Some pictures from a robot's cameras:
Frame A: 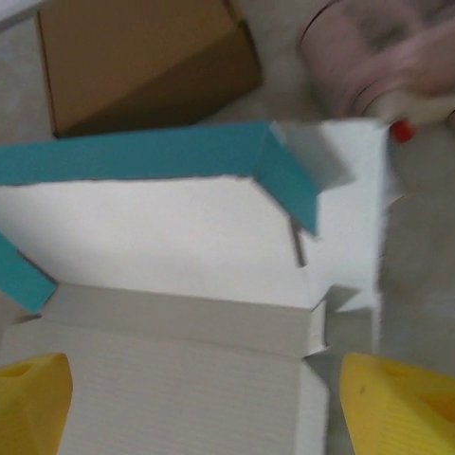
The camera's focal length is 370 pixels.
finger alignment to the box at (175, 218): left 13 mm, then up 4 mm
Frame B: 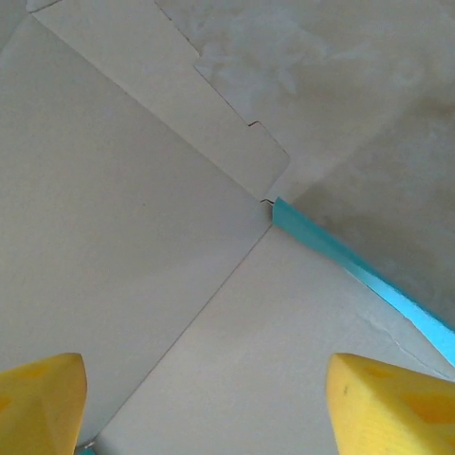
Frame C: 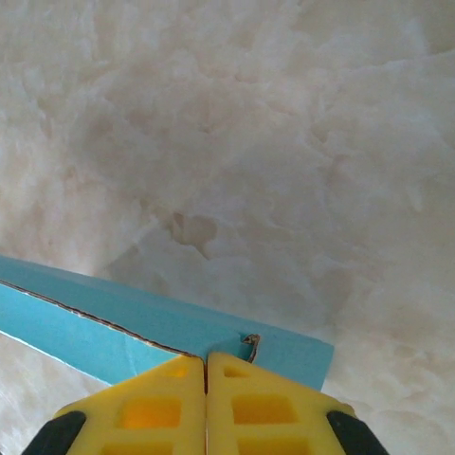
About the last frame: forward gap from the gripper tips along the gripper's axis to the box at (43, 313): 39 mm
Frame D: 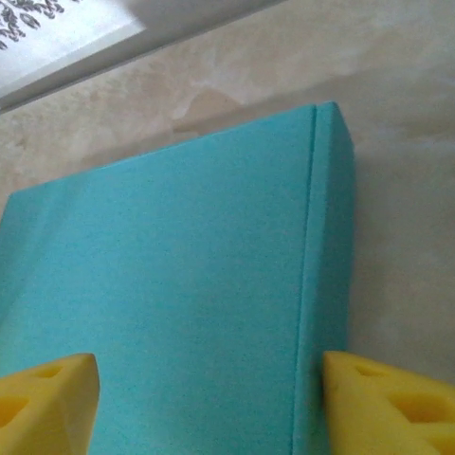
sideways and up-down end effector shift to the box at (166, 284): left 13 mm, then up 1 mm
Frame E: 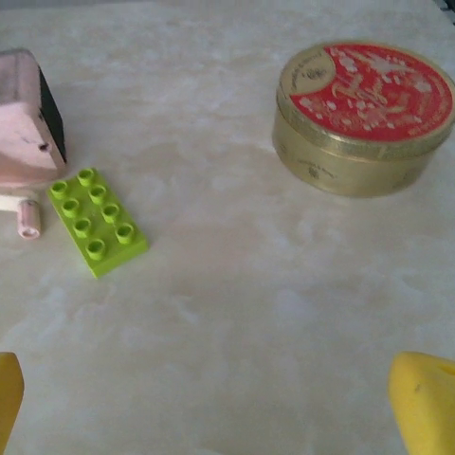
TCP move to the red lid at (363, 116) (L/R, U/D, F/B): right 83 mm, then up 42 mm, then forward 131 mm
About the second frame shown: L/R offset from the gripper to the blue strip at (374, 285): right 86 mm
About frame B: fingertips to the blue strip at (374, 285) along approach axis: 87 mm
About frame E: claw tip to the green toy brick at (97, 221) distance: 124 mm
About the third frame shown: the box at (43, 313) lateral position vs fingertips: left 58 mm
